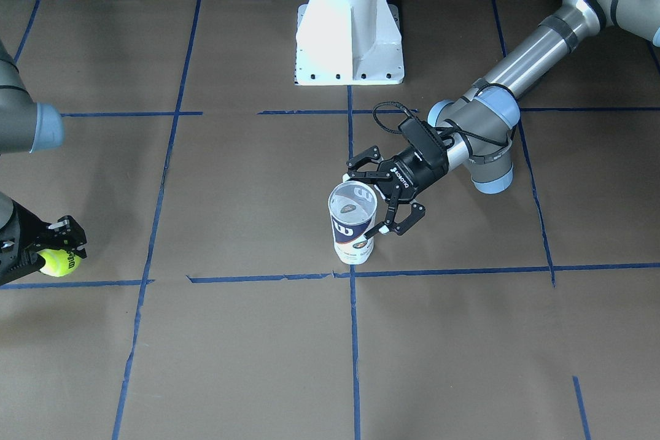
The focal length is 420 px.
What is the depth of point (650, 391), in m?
0.773
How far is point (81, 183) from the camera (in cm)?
89.0
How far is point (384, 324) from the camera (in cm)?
80.2
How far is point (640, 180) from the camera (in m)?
0.963
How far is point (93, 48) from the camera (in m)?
1.037
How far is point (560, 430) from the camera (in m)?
0.728
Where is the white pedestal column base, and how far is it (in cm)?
(339, 42), 99.8 cm
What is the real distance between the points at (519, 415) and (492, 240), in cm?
33.2
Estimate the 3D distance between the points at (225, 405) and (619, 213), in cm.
87.3
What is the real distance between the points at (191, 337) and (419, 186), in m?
0.499
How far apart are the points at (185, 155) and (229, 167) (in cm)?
10.1
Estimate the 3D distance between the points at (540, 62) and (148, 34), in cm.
94.3
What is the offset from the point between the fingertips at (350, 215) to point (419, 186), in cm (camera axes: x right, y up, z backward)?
11.1, 4.5, 1.6
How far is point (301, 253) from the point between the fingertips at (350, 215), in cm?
20.6
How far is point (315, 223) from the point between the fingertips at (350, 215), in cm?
20.8
